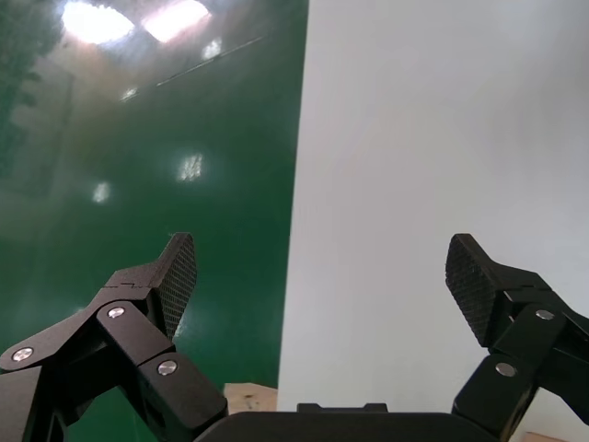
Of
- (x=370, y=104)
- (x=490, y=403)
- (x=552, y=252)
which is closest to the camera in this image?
(x=490, y=403)

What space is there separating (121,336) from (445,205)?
0.461 metres

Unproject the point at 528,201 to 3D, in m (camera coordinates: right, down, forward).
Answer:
(0.265, -0.022, 0.448)

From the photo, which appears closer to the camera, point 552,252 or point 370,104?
point 552,252

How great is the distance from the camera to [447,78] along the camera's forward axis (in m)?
0.538

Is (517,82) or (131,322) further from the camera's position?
(517,82)

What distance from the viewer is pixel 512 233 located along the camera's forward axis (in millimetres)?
446

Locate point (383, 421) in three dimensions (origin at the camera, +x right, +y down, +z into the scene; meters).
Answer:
(0.016, 0.036, 0.071)

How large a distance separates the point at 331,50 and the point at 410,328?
0.440 m

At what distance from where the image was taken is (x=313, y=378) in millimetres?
511

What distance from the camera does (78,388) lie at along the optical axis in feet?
0.329

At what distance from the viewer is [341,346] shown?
0.505 meters

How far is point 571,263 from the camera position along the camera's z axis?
407mm

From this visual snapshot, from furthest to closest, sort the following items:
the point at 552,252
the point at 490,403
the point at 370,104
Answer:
the point at 370,104 → the point at 552,252 → the point at 490,403

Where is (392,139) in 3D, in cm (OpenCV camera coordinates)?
(13.5, -11.2, 55.1)

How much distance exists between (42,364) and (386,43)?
0.616 m

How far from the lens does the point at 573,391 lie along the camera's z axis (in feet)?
0.332

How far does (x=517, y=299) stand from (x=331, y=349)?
421mm

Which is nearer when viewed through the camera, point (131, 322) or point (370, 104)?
point (131, 322)

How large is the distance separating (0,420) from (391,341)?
451 millimetres

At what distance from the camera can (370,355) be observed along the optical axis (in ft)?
1.592

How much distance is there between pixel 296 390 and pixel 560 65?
0.518 m

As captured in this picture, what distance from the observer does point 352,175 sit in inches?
22.24
